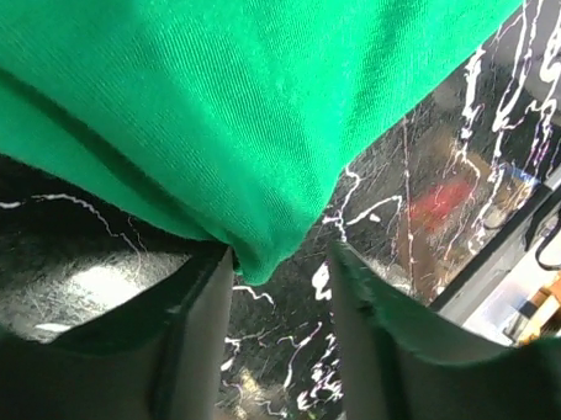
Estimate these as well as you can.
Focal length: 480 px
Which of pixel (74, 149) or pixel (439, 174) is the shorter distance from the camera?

Pixel (74, 149).

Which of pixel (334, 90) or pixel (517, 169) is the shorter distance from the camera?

Pixel (334, 90).

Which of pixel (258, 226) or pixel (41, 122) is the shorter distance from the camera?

Pixel (41, 122).

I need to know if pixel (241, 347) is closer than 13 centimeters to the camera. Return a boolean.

False

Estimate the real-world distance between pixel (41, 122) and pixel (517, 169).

Around 32.5 centimeters.

